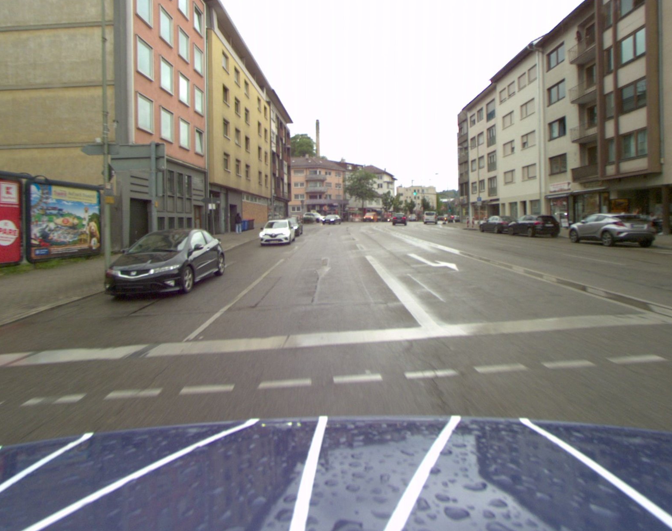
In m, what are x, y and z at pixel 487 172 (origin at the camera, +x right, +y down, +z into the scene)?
(17.94, -11.16, 46.18)

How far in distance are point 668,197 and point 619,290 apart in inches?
759

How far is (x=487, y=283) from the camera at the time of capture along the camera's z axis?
893cm

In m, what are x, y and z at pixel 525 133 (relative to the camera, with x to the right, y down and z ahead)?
(17.78, -12.47, 36.21)

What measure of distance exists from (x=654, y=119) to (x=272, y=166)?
37.1 m

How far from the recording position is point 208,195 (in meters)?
27.7

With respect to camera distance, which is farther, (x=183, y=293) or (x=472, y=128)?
(x=472, y=128)

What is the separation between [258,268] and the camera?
13547 mm

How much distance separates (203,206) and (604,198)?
91.8 feet

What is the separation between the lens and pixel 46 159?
1748cm

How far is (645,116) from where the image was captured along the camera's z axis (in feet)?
72.7

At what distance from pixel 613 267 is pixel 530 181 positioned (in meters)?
27.9

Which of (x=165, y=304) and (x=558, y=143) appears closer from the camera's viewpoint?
(x=165, y=304)

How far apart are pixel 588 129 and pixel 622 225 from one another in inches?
585

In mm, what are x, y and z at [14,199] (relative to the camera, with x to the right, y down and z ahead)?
(-10050, -2063, 11760)

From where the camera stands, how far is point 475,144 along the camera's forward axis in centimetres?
5011

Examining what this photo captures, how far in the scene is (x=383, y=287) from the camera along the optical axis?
9025mm

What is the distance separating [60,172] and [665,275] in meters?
22.7

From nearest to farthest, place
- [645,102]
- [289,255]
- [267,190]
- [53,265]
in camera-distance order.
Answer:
1. [53,265]
2. [289,255]
3. [645,102]
4. [267,190]

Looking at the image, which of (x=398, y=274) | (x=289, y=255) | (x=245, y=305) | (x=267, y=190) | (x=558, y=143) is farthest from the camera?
(x=267, y=190)

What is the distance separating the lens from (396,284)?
933cm

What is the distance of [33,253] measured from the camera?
41.5 feet

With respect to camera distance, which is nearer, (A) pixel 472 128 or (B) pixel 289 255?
(B) pixel 289 255
